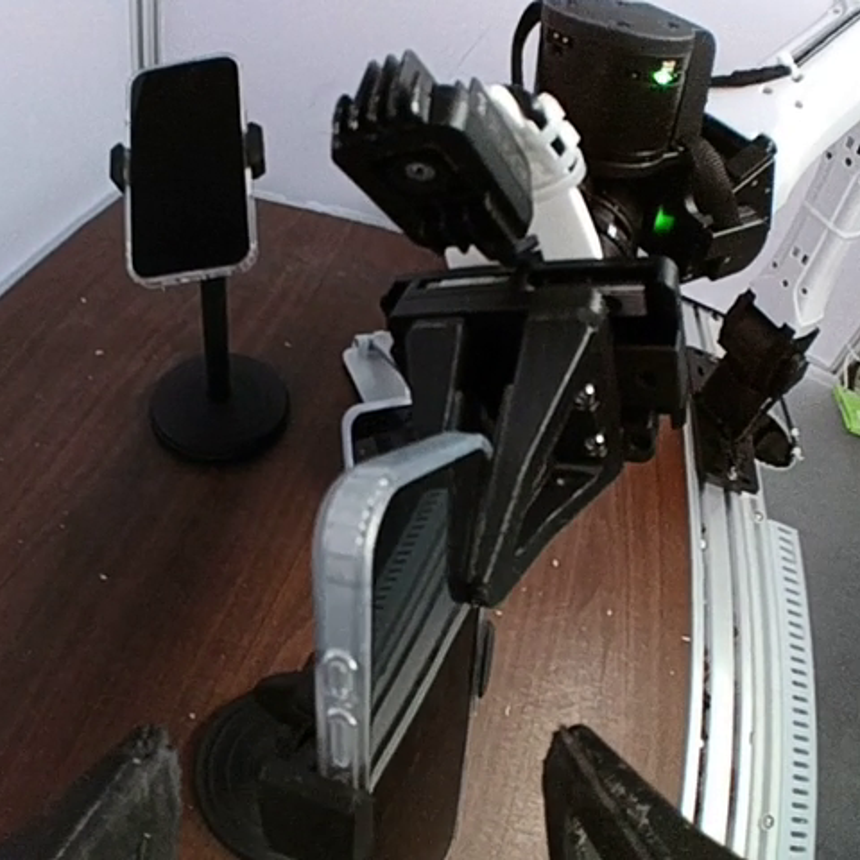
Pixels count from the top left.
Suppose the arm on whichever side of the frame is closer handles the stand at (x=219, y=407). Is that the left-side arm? yes
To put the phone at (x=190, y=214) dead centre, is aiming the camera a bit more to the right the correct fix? no
